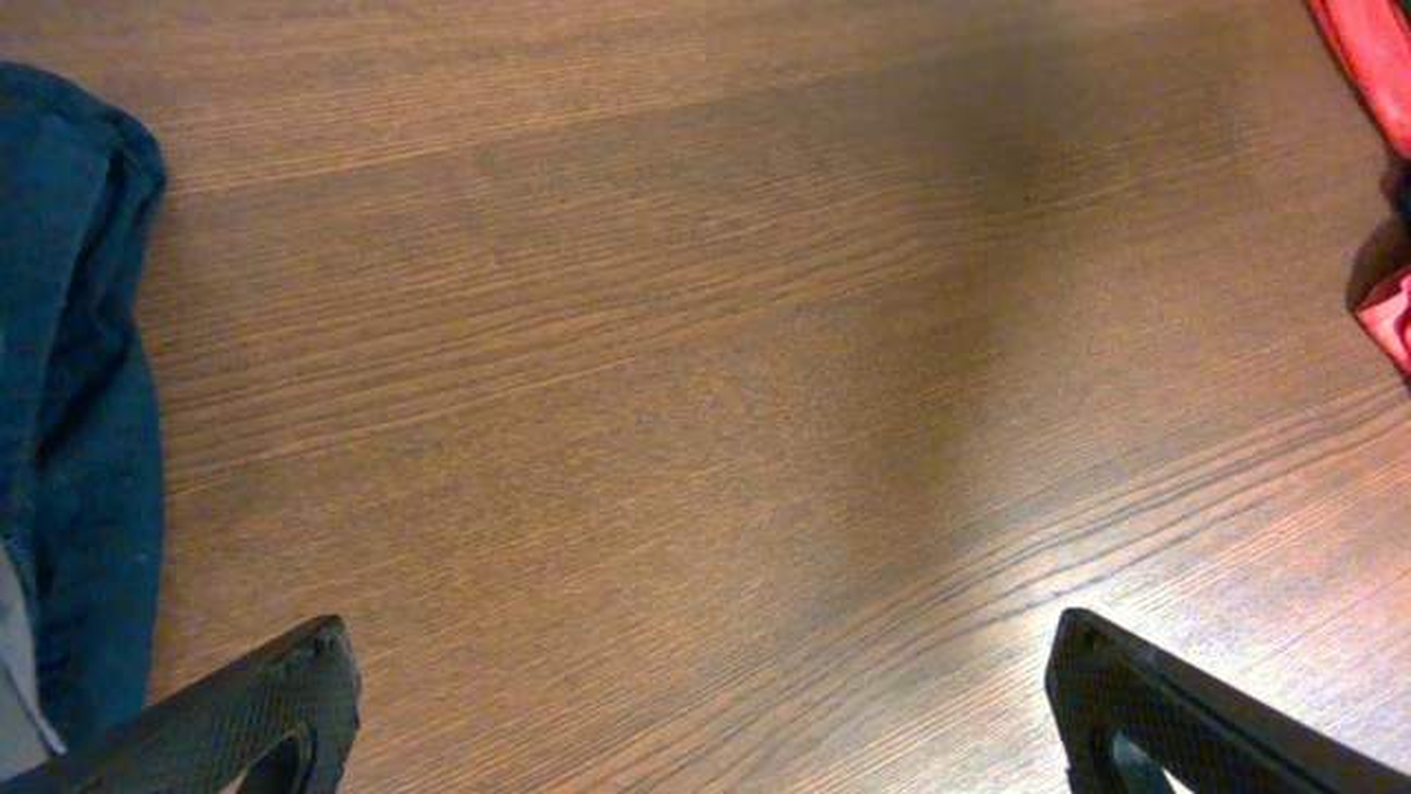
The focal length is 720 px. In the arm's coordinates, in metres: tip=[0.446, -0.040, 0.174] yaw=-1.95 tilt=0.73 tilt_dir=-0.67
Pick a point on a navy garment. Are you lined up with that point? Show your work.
Navy garment: pixel (80, 162)
Spot straight below the gripper: (581, 600)
Offset right in the picture ≈ -0.164 m
Offset up in the picture ≈ 0.132 m
Picture right, in the arm's axes = (cos(yaw), sin(yaw)) = (cos(-1.95), sin(-1.95)) = (-0.370, -0.929)
Picture up, in the arm's axes = (-sin(yaw), cos(yaw)) = (0.929, -0.370)
Move = offset right · picture right + offset up · picture up = -0.164 · (-0.370, -0.929) + 0.132 · (0.929, -0.370) = (0.183, 0.104) m
Target = tip + move = (0.446, -0.040) + (0.183, 0.104) = (0.629, 0.064) m
Length of the move = √(0.183² + 0.104²) = 0.210 m
Lined up (within 0.02 m)? 0.210 ≥ 0.02, so no
